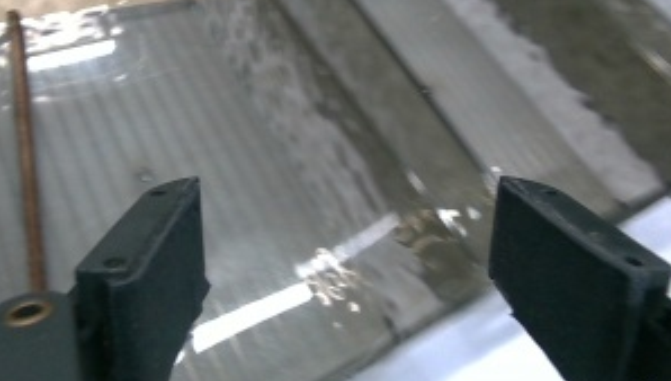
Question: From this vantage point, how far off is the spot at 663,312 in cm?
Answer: 7.1 centimetres

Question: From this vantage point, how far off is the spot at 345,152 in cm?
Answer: 21.4 centimetres

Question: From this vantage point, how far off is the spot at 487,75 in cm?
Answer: 34.7 centimetres

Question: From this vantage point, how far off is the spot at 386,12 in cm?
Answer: 35.8 centimetres

